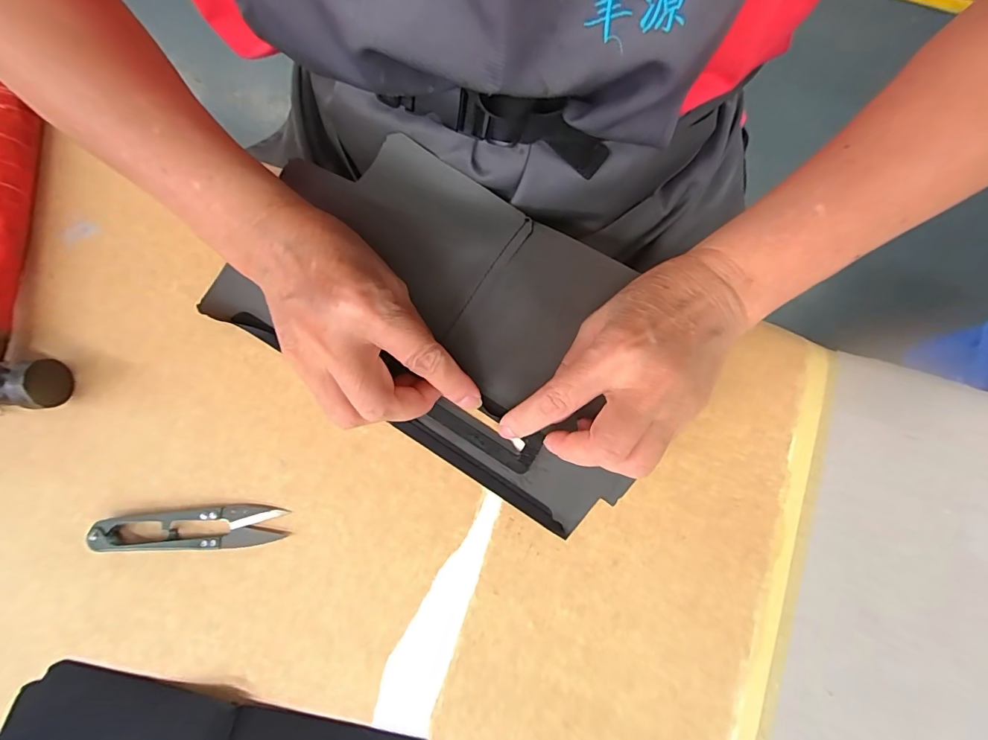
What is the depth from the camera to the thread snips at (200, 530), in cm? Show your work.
Opposite edges: (86, 542), (285, 530)
Real span across the line of sight: about 11.3 cm
Span in pixels = sqrt((285 - 86)^2 + (542 - 530)^2) = 199 px
Focal length: about 440 px
Distance from the camera = focal length * real span / span in pixels = 440 * 11.3 / 199 = 25.0 cm
